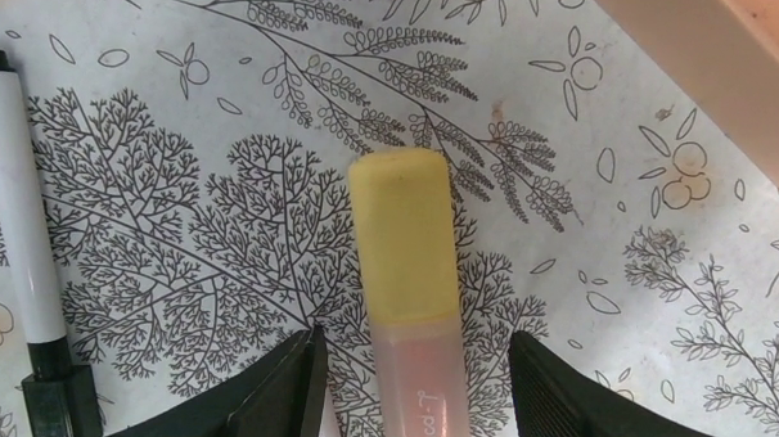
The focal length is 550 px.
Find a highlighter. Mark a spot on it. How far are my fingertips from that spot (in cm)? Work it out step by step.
Where the fingertips would meet: pixel (414, 336), depth ~ 14.9 cm
Highlighter: pixel (399, 183), depth ~ 12.7 cm
Ahead = object depth - fingertip depth = 12.7 - 14.9 = -2.2 cm
Right of the fingertips ~ -0.3 cm
Down from the fingertips ~ -3.8 cm
Straight-line distance = sqrt(ahead**2 + right**2 + down**2) = sqrt((-2.2)**2 + (-0.3)**2 + (-3.8)**2) = 4.4 cm
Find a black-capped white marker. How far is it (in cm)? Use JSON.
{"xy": [58, 388], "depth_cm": 14.4}
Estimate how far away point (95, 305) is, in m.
0.149
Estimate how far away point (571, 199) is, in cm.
14.8
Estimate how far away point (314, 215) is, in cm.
14.6
